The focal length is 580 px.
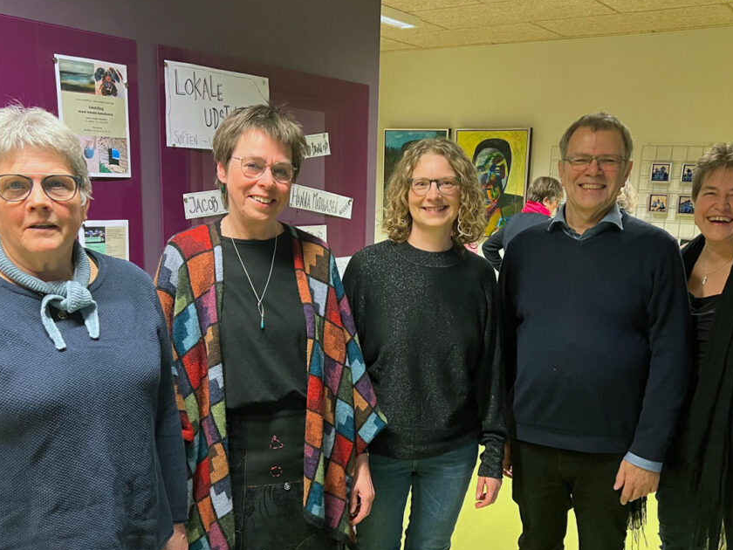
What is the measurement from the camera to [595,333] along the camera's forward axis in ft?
5.01

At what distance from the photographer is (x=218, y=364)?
4.15ft

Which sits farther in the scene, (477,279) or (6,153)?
(477,279)

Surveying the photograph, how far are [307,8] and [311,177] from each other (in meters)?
0.61

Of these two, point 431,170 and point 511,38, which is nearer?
point 431,170

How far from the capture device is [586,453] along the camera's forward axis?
158cm

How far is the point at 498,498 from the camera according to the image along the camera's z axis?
113 inches

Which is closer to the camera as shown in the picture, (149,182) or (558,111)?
(149,182)

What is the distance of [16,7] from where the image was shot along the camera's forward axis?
1.41m

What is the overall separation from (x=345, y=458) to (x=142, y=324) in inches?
24.6

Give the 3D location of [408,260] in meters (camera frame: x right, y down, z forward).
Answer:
(0.11, -0.04, 1.53)

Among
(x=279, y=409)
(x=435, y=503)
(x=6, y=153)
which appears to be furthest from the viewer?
(x=435, y=503)

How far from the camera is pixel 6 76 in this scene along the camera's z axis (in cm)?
141

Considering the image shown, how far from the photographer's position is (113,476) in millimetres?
1038

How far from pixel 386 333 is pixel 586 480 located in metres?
0.72

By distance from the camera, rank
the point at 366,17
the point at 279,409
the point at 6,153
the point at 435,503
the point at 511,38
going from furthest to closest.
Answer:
the point at 511,38 > the point at 366,17 > the point at 435,503 > the point at 279,409 > the point at 6,153

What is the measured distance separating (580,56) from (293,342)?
4991mm

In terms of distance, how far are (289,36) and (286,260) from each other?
3.57 feet

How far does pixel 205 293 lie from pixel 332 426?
44 centimetres

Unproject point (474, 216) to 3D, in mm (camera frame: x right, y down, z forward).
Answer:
(294, -158, 1556)

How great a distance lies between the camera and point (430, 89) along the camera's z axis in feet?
20.2

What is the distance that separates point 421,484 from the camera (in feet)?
5.23

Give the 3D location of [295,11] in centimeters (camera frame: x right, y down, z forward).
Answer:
(-26, -95, 209)
